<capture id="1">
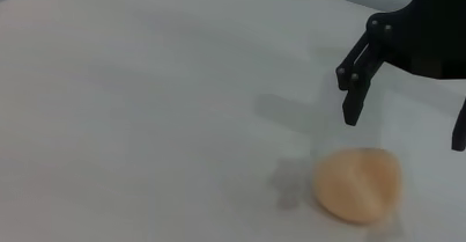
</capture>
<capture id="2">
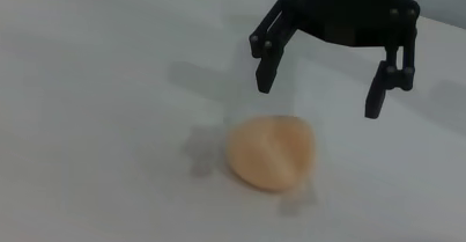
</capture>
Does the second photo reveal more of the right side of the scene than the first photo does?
yes
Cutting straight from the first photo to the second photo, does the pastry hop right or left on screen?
left
